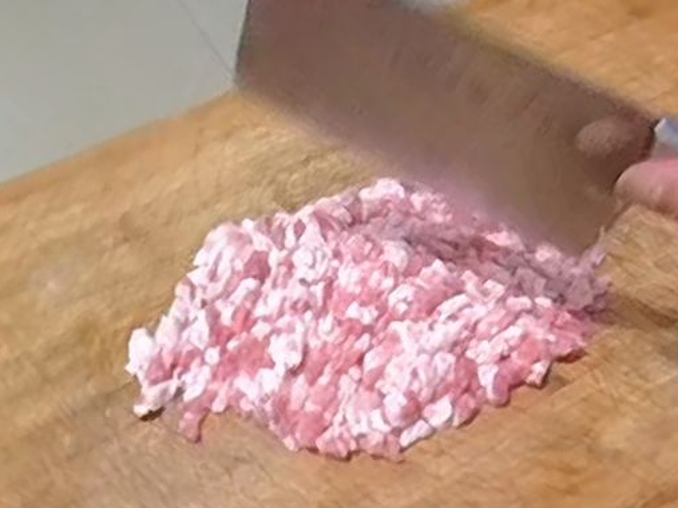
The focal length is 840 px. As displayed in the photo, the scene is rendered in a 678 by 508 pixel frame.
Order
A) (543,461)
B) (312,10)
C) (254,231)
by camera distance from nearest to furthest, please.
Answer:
1. (312,10)
2. (543,461)
3. (254,231)

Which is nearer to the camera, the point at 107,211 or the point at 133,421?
the point at 133,421

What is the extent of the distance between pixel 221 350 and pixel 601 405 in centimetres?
19.2

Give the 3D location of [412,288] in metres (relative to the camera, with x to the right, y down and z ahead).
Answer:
(0.038, 0.018, 0.441)

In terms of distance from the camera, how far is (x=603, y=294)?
449 mm

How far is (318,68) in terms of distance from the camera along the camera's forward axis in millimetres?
367

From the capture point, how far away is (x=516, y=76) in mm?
339

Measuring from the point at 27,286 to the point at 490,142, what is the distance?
26.9 cm

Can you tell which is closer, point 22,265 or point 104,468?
point 104,468

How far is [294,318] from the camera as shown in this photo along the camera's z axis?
433 mm

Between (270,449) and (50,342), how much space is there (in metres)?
0.137

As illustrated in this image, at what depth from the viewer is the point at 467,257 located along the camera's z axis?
17.97 inches

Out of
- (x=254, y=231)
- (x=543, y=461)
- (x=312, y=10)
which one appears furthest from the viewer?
(x=254, y=231)

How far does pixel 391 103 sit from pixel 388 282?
0.110m

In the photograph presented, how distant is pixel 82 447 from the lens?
0.407 m

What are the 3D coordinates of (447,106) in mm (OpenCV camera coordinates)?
(45, -62, 356)

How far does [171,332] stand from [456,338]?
0.484 ft

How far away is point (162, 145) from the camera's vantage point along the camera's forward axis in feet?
1.746

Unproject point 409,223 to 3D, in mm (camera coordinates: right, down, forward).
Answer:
(40, -17, 473)

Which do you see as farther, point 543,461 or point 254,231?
point 254,231

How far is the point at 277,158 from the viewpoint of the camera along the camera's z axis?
1.694 feet

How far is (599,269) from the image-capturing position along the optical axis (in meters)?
0.462

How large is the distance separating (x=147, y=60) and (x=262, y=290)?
1156 mm
